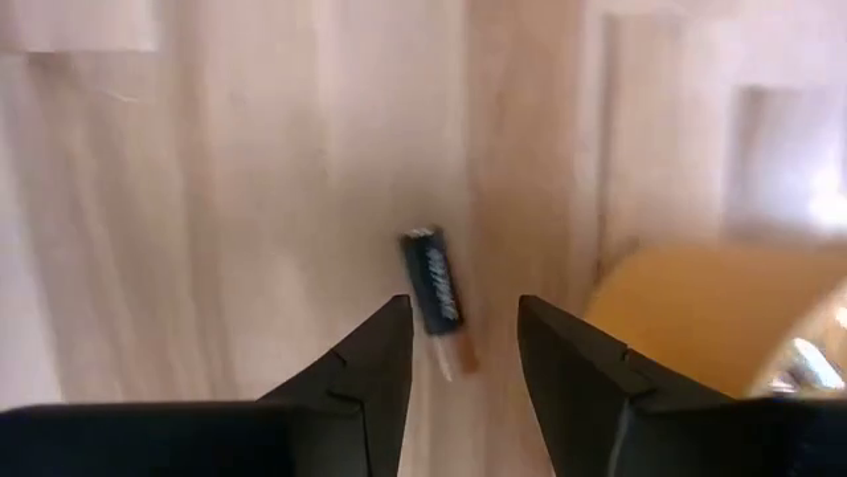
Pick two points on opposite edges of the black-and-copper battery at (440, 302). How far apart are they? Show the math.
Physical span ≈ 1.3 cm
Edges: (420, 307), (459, 298)
Span in pixels = sqrt((459 - 420)^2 + (307 - 298)^2) = 40 px
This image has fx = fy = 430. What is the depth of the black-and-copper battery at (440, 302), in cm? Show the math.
Depth = focal length * physical span / span in pixels = 430 * 1.3 / 40 = 14.0 cm
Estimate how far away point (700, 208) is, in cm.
14.8
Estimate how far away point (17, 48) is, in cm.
11.8
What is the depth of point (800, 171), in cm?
15.0
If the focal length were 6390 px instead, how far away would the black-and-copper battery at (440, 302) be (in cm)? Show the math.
Depth = focal length * physical span / span in pixels = 6390 * 1.3 / 40 = 207.7 cm
